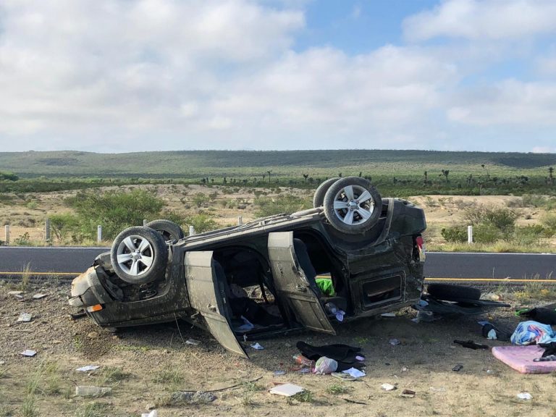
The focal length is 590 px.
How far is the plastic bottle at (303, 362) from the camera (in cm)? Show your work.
Endpoints: (292, 357), (314, 367)
True size ≈ 27.5 cm
Apparent size = √((314 − 292)² + (367 − 357)²) = 24 px
Distance from the camera = focal length × true size / apparent size = 590 × 27.5 / 24 = 676.0 cm
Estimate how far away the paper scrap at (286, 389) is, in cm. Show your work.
Endpoints: (269, 389), (304, 389)
True size ≈ 34.6 cm
Apparent size = 304 − 269 = 35 px
Distance from the camera = focal length × true size / apparent size = 590 × 34.6 / 35 = 583.3 cm
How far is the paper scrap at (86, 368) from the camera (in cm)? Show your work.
Endpoints: (75, 370), (99, 367)
True size ≈ 27.7 cm
Apparent size = √((99 − 75)² + (370 − 367)²) = 24 px
Distance from the camera = focal length × true size / apparent size = 590 × 27.7 / 24 = 681.0 cm
